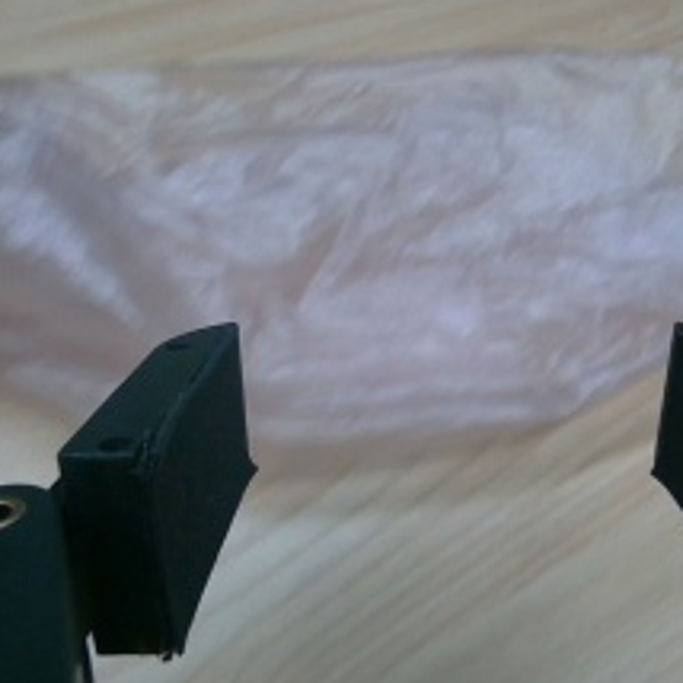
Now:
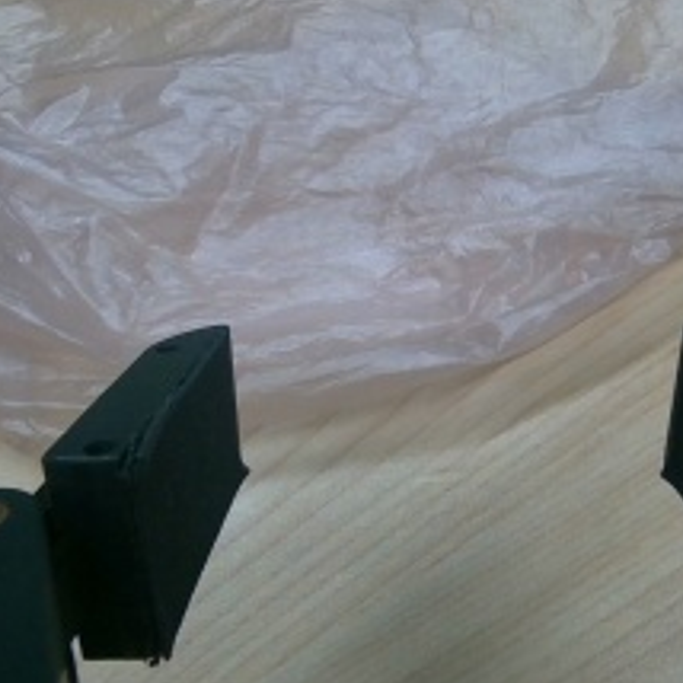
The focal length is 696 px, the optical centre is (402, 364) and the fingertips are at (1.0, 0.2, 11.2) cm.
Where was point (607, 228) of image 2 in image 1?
[665, 306]
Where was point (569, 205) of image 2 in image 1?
[630, 285]
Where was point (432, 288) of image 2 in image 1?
[511, 349]
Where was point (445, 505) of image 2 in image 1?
[523, 538]
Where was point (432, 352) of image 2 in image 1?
[512, 405]
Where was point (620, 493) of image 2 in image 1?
[674, 535]
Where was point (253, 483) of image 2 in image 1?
[354, 512]
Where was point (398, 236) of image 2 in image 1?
[480, 302]
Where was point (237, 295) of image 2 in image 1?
[340, 345]
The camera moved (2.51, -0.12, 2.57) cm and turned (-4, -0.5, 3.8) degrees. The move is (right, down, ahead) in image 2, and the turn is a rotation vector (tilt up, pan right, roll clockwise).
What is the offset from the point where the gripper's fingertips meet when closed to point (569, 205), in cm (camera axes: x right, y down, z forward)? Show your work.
Same point in image 1: (630, 285)
Lens distortion: small
With the camera's turn undone = (630, 285) rotated by (4, 0.5, -3.8) degrees = (632, 220)
Parallax in x = 632 − 569 = 63 px
Pixels from centre = 632 − 402 = 230 px
Depth = (focal length × move right − pixels from centre × move ahead) / parallax = (696 × 2.51 − 230 × 2.57) / 63 = (1746.96 − 591.1) / 63 = 1155.86 / 63 = 18.3 cm
Right of the camera = (x − centre x) × depth / focal length = (569 − 402) × 18.3 / 696 = 4.4 cm
Down from the camera = (y − centre y) × depth / focal length = (205 − 364) × 18.3 / 696 = -4.2 cm
Offset = (right, down, depth) − fingertips = (4.4, -4.2, 18.3) − (1.0, 0.2, 11.2) = (3.4, -4.4, 7.1) cm
Between the fingers? no
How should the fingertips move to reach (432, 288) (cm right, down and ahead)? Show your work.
Same point in image 1: (511, 349)
Lens distortion: small
With the camera's turn undone = (511, 349) rotated by (4, 0.5, -3.8) degrees = (515, 293)
Parallax in x = 515 − 432 = 83 px
Pixels from centre = 515 − 402 = 113 px
Depth = (focal length × move right − pixels from centre × move ahead) / parallax = (696 × 2.51 − 113 × 2.57) / 83 = (1746.96 − 290.41) / 83 = 1456.55 / 83 = 17.5 cm
Right of the camera = (x − centre x) × depth / focal length = (432 − 402) × 17.5 / 696 = 0.8 cm
Down from the camera = (y − centre y) × depth / focal length = (288 − 364) × 17.5 / 696 = -1.9 cm
Offset = (right, down, depth) − fingertips = (0.8, -1.9, 17.5) − (1.0, 0.2, 11.2) = (-0.2, -2.1, 6.3) cm
Between the fingers? no
